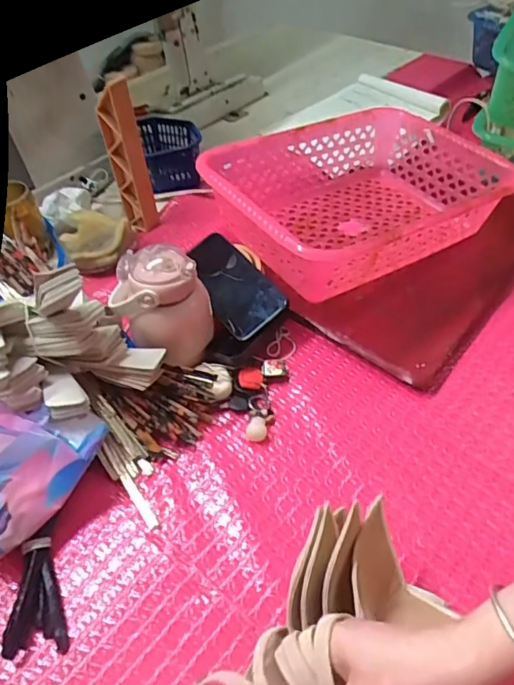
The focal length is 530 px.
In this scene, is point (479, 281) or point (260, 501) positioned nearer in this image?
point (260, 501)

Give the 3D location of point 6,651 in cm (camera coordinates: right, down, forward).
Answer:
(-20.2, 24.9, 42.4)

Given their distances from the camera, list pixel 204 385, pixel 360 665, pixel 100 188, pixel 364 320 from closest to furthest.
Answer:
pixel 360 665 → pixel 204 385 → pixel 364 320 → pixel 100 188

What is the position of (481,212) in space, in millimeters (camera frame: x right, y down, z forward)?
(291, -168, 682)

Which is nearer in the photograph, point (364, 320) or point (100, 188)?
point (364, 320)

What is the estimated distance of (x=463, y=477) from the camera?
20.11 inches

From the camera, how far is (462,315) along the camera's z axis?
2.111ft

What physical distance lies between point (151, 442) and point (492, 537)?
33.2 centimetres

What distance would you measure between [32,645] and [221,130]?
2.945 feet

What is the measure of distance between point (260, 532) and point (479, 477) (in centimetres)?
21.9

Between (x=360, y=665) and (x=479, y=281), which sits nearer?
(x=360, y=665)

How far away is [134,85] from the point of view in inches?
44.28

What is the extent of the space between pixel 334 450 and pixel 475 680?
0.902 feet

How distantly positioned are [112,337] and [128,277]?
0.228 ft

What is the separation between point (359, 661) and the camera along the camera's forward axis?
0.302m

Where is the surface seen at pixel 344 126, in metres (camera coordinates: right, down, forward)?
(0.133, -0.326, 0.794)

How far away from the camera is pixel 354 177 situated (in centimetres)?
83.3

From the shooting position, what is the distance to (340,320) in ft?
2.058

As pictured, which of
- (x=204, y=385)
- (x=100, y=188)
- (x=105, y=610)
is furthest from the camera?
(x=100, y=188)

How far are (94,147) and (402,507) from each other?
2.229ft

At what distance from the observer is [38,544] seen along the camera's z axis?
465 mm

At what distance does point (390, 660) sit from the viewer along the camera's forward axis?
29.5 centimetres

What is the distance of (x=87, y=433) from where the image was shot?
1.667 feet
